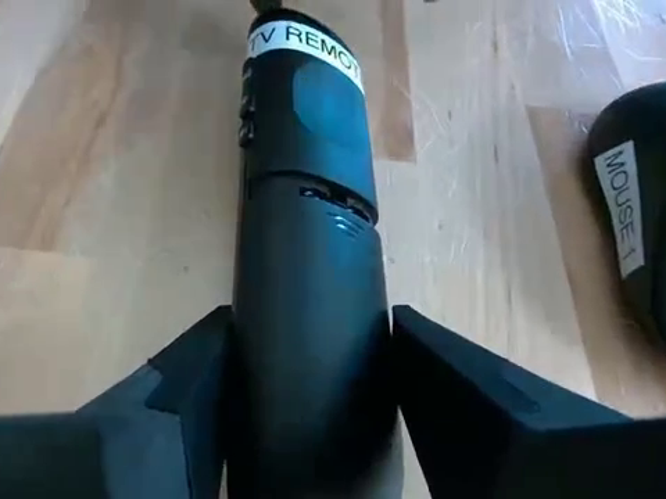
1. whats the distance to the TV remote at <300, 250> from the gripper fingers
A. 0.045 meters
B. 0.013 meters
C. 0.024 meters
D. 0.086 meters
C. 0.024 meters
